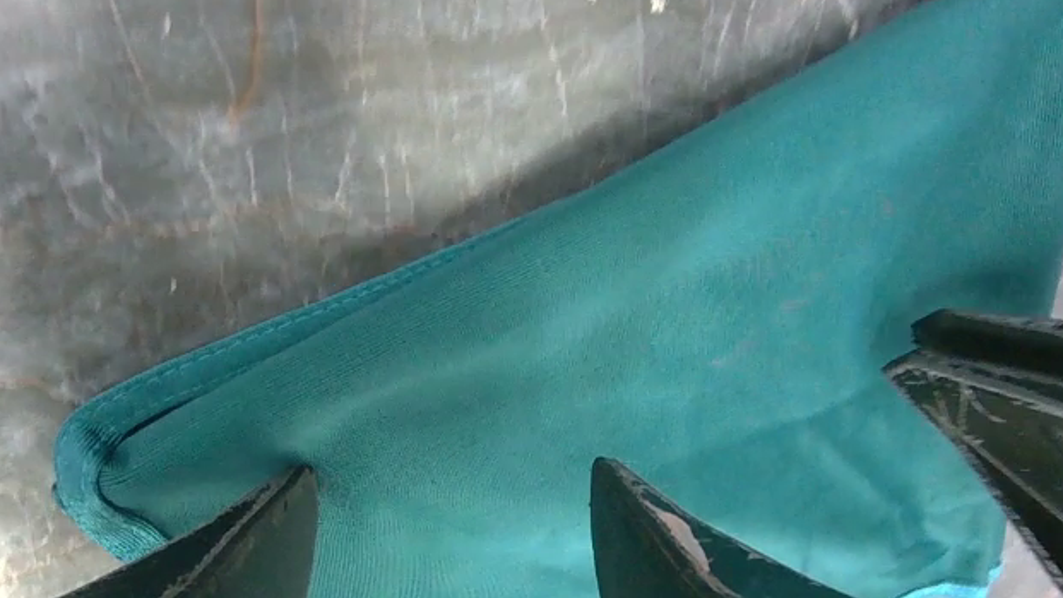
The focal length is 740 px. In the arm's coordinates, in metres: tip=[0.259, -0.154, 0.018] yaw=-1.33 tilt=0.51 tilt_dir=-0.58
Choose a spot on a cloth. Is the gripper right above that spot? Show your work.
Cloth: at (665, 329)
Spot straight below the gripper: (428, 448)
Offset right in the picture ≈ 0.056 m
Offset up in the picture ≈ 0.017 m
Picture right, in the arm's axes = (cos(yaw), sin(yaw)) = (cos(-1.33), sin(-1.33)) = (0.238, -0.971)
Picture up, in the arm's axes = (-sin(yaw), cos(yaw)) = (0.971, 0.238)
Move = offset right × picture right + offset up × picture up = 0.056 × (0.238, -0.971) + 0.017 × (0.971, 0.238) = (0.030, -0.050) m
New position = tip + move = (0.259, -0.154) + (0.030, -0.050) = (0.289, -0.204) m
Length of the move = √(0.030² + (-0.050)²) = 0.058 m
Lined up (within 0.02 m)? 0.058 ≥ 0.02, so no
